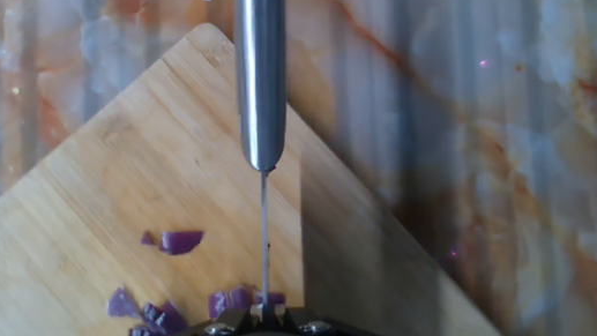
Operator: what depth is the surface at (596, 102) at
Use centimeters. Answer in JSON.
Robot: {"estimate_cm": 33.6}
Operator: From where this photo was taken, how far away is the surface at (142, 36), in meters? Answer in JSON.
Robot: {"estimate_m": 0.336}
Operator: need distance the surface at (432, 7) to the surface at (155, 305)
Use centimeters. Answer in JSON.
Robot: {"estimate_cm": 25.3}
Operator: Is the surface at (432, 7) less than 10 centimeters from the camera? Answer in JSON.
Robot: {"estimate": false}
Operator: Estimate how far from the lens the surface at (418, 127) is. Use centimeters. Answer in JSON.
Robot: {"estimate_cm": 33.3}
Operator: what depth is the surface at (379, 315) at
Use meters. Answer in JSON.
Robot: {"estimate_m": 0.306}
